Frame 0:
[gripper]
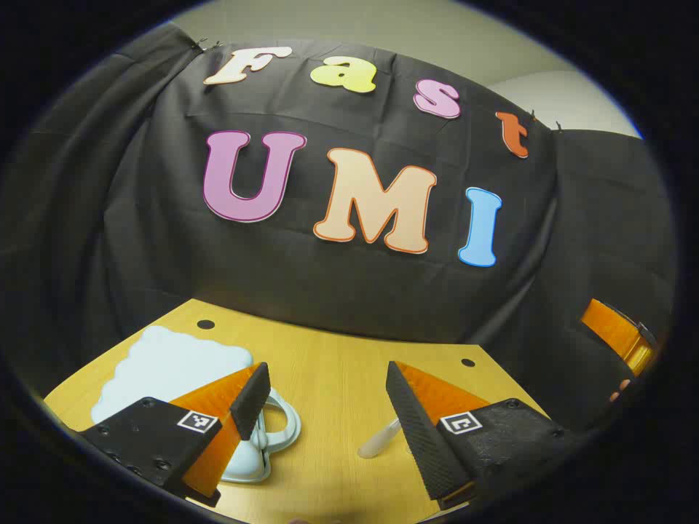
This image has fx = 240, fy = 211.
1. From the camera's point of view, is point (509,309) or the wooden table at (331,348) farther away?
point (509,309)
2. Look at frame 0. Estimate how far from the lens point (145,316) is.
573 mm
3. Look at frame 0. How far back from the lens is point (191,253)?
561 mm
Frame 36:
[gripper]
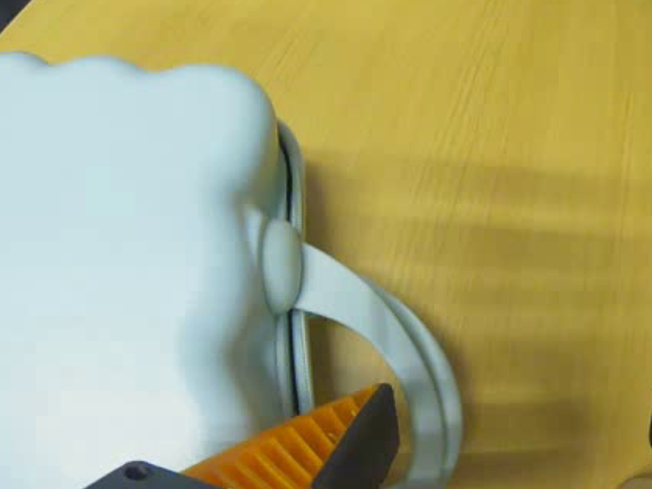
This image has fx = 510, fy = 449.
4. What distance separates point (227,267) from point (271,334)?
34 mm
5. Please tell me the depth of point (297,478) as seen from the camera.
108 mm
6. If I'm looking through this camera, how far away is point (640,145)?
266 mm
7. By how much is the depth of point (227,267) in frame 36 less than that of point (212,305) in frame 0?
450 mm
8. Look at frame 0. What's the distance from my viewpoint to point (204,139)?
472 mm
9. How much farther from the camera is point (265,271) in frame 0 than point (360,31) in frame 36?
282 mm
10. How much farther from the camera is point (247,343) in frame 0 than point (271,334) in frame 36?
332 mm
